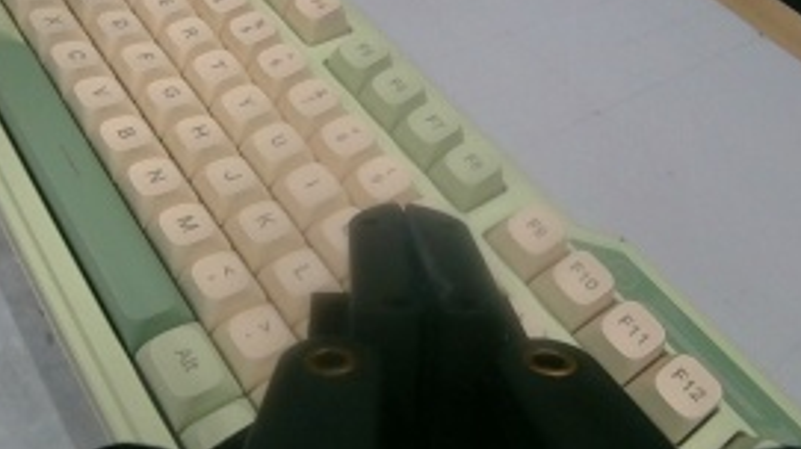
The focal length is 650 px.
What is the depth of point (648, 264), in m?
0.195
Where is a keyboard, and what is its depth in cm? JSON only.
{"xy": [193, 110], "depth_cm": 20.1}
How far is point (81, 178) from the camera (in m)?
0.178
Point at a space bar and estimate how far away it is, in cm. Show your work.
Pixel: (131, 282)
Opposite edges: (47, 205), (103, 173)
Span in pixels = √((103 − 47)² + (205 − 173)²) = 64 px
Real span ≈ 1.7 cm
Distance from the camera = focal length × real span / span in pixels = 650 × 1.7 / 64 = 17.3 cm
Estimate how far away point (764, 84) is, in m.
0.328
